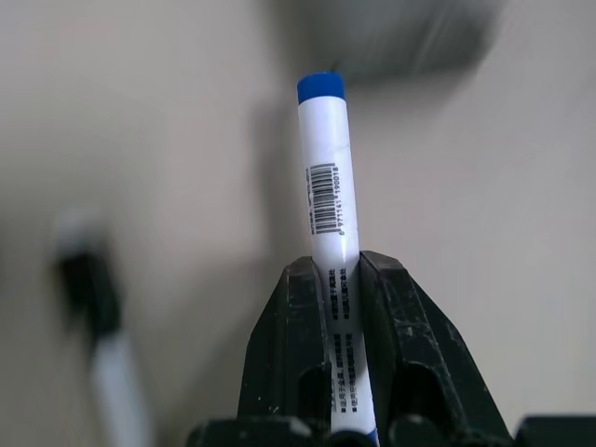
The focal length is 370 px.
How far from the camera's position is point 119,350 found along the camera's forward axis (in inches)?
4.56

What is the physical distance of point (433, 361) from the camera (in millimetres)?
61

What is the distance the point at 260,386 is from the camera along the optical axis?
6.1 cm

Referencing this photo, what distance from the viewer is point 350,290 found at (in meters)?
0.09

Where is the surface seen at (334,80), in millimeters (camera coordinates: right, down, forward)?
(9, -38, 96)

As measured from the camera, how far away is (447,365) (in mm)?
61

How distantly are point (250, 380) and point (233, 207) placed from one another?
7.7cm

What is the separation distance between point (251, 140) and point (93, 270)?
69 mm

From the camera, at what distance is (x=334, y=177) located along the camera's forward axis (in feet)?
0.31

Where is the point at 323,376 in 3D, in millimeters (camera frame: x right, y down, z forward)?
(4, 26, 62)

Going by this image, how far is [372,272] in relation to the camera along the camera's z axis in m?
0.08

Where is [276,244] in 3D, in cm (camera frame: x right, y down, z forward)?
(-0.8, 0.7, 12.8)

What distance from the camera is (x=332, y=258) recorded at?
0.09 metres

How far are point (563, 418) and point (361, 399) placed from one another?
47 mm

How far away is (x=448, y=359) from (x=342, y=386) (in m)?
0.04

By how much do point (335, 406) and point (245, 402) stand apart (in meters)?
0.04

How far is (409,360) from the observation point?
60 millimetres

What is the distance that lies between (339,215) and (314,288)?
0.02 metres
